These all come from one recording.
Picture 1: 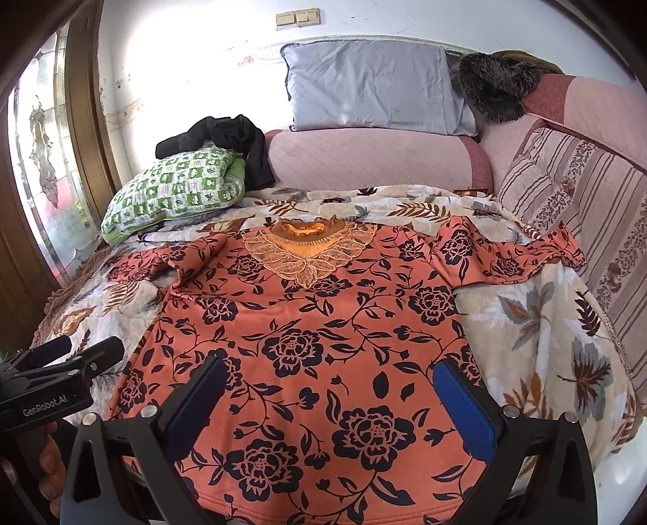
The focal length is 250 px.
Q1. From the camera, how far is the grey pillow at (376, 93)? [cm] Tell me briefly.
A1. The camera is 61.1 centimeters from the grey pillow at (376, 93).

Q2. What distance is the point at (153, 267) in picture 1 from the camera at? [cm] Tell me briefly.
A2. Maybe 40.3 centimeters.

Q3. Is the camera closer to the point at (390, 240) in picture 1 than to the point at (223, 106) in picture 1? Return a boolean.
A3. true

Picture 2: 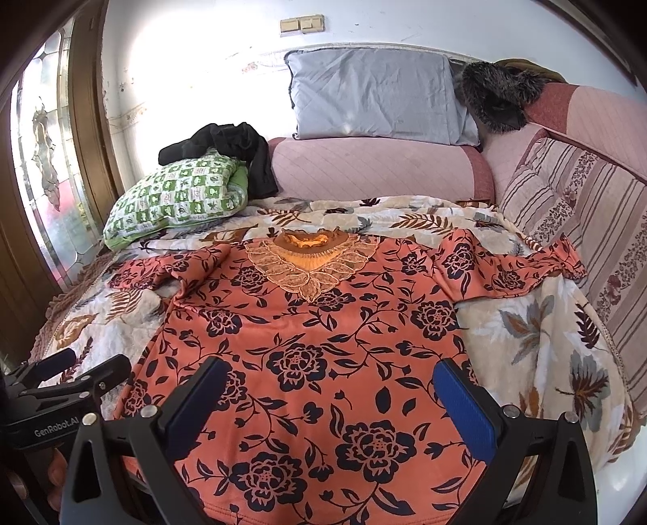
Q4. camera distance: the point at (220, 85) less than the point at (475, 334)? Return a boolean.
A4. false

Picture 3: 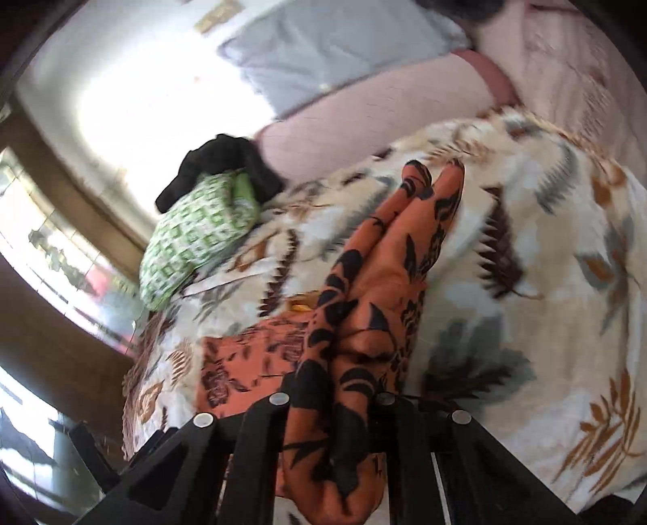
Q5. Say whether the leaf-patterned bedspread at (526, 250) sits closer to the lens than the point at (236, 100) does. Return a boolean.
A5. true

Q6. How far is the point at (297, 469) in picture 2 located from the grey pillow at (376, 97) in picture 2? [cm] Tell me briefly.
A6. I get 91.3 centimeters.

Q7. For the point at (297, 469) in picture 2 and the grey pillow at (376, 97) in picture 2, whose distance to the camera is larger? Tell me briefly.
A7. The grey pillow at (376, 97) in picture 2, it's more distant.

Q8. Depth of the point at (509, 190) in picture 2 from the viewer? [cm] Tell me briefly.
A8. Its depth is about 56.3 centimeters.

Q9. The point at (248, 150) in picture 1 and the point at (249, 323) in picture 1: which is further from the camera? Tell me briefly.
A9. The point at (248, 150) in picture 1, I'd say.

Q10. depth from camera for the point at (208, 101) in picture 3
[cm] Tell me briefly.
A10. 62.3 centimeters.

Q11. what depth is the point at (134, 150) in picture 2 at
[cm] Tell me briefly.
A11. 85.0 centimeters, roughly.

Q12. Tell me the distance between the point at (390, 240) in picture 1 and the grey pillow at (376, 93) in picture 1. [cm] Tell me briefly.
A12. It's about 54.4 centimeters.

